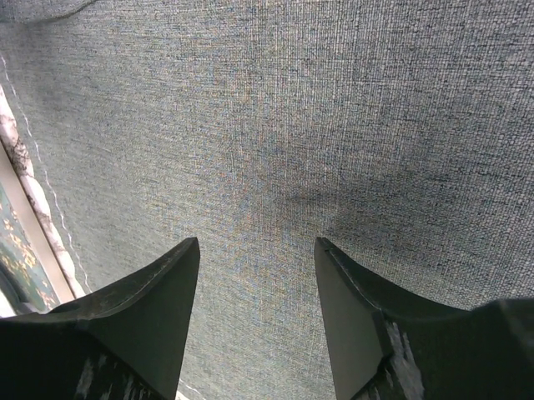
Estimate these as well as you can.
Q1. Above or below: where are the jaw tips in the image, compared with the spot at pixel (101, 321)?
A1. above

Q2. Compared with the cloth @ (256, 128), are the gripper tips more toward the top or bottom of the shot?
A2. bottom

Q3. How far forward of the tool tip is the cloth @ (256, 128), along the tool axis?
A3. roughly 4.5 cm

